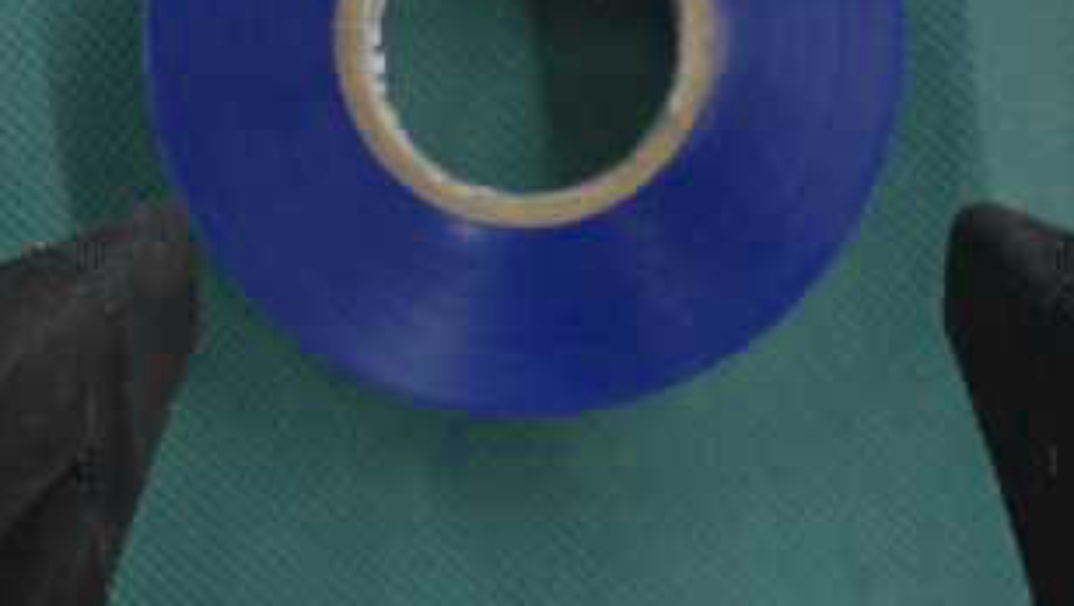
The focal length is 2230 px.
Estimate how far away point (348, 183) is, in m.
0.219
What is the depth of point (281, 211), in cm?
21.9
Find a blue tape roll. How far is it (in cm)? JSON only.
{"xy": [460, 306], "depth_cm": 21.9}
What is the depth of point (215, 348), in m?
0.236
